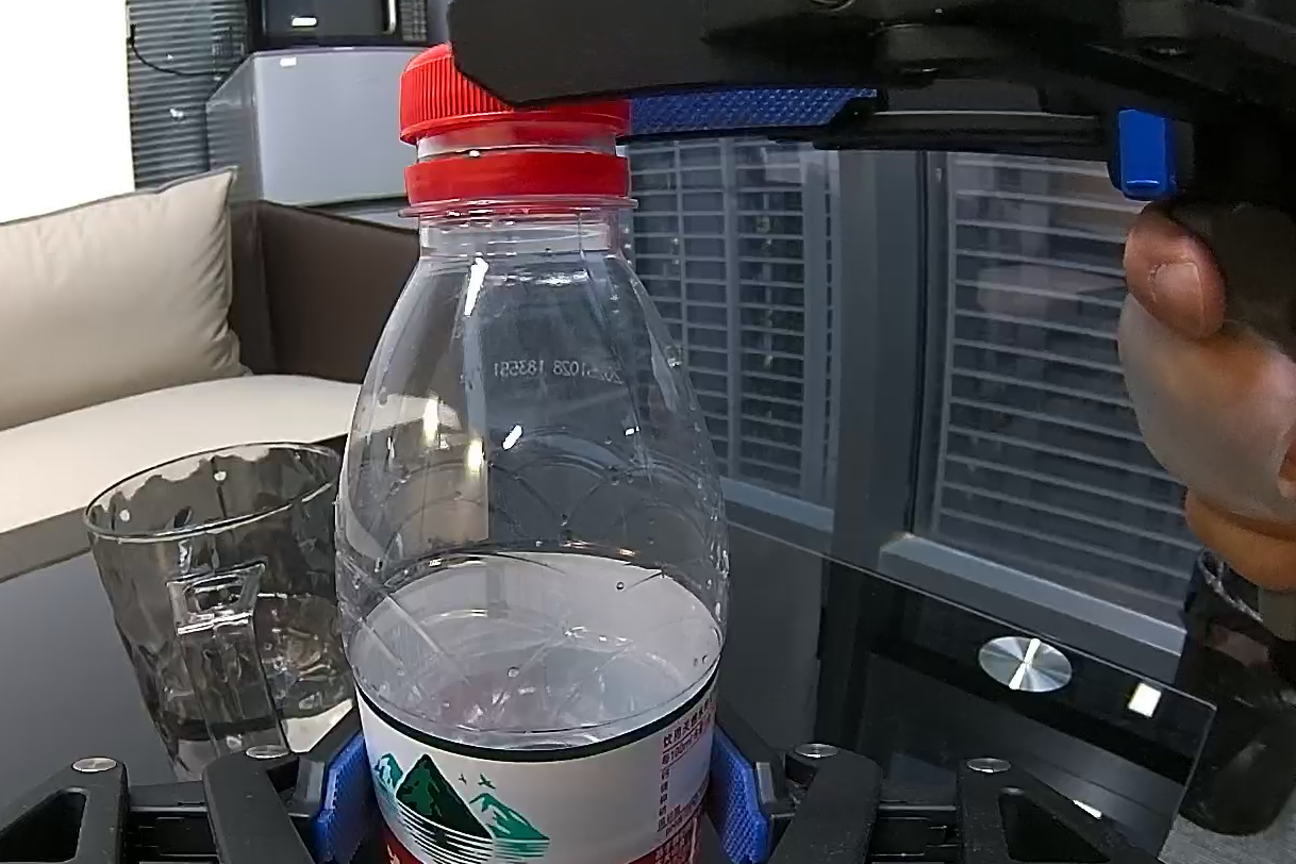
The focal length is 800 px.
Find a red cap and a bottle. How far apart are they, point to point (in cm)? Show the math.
Red cap: at (436, 97), depth ~ 9.2 cm
Bottle: at (531, 505), depth ~ 10.3 cm
Difference across the image ~ 5.5 cm
Depth difference = 10.3 - 9.2 = 1.1 cm
Straight-line distance = sqrt(difference across the image**2 + depth difference**2) = sqrt(5.5**2 + 1.1**2) = 5.6 cm
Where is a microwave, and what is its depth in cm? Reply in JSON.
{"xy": [295, 1], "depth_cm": 135.5}
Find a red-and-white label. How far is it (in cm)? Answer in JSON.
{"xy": [496, 842], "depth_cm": 10.7}
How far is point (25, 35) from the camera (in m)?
1.129
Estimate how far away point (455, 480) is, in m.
0.104
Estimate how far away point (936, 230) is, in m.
1.003
